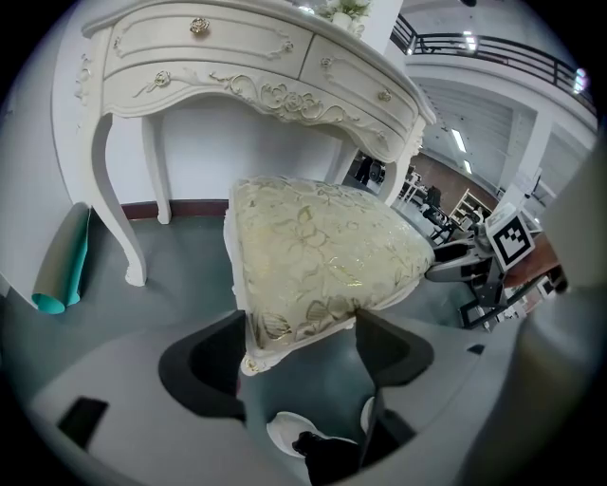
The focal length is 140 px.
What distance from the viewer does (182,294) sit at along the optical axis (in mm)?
420

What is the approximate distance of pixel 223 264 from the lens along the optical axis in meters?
0.570

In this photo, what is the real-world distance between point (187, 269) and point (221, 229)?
11.05 inches

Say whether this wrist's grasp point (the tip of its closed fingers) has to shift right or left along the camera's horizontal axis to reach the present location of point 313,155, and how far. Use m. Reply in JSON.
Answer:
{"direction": "right", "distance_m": 0.061}

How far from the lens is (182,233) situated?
598 mm

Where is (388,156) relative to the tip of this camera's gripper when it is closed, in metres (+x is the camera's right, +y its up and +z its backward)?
(0.257, 0.321, -0.245)

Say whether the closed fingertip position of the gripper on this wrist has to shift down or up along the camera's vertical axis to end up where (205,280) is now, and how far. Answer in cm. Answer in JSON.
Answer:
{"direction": "down", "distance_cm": 8.8}

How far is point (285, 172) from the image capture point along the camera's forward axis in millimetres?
728

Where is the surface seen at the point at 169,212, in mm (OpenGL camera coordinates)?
(-679, 167, -579)

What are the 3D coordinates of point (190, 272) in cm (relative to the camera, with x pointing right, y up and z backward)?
(-44.2, -11.4, -48.7)

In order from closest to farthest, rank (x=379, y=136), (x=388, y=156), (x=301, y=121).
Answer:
(x=301, y=121), (x=379, y=136), (x=388, y=156)

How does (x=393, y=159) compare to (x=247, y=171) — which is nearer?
(x=393, y=159)

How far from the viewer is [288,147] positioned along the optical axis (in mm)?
631

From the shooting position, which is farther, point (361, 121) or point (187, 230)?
point (187, 230)

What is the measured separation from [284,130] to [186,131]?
0.429 metres

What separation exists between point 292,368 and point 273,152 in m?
0.875

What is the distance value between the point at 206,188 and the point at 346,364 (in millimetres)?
975

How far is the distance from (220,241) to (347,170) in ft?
2.554

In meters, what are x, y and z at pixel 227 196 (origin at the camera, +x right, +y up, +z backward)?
(-0.400, 0.263, -0.710)

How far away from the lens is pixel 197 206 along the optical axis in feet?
2.215

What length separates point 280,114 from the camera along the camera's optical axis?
0.231 m

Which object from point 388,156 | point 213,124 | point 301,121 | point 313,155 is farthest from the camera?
point 313,155

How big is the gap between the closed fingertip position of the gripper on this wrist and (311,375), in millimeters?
420

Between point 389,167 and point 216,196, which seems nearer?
point 389,167

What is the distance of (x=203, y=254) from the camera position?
56.4cm

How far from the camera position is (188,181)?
568 millimetres

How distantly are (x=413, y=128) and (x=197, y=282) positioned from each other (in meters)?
0.934
